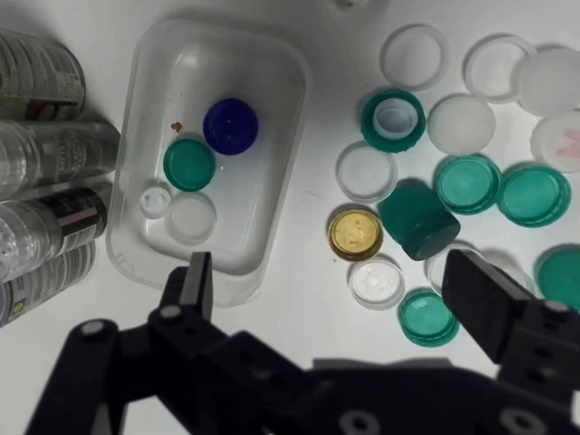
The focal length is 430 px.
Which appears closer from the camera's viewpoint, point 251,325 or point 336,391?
point 336,391

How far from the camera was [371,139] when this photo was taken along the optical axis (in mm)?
288

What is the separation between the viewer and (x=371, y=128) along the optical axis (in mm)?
290

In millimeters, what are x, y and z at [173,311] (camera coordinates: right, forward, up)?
(-31, 110, -25)

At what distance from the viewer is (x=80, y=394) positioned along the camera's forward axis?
3.17 inches

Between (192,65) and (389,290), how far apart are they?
223mm

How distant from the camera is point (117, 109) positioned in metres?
0.33

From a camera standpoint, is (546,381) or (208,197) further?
(208,197)

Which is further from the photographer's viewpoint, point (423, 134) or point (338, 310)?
point (338, 310)

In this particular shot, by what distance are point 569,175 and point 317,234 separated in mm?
167

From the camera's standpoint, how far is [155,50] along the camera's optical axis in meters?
0.31

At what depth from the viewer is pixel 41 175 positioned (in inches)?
9.53

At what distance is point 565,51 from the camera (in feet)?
0.92

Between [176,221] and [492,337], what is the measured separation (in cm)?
25.2

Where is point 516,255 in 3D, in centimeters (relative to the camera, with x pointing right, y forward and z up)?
(15.5, 31.2, -2.6)

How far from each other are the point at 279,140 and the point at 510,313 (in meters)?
0.22

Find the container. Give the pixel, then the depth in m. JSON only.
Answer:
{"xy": [252, 205], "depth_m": 0.327}

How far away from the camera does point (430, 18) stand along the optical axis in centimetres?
28.6
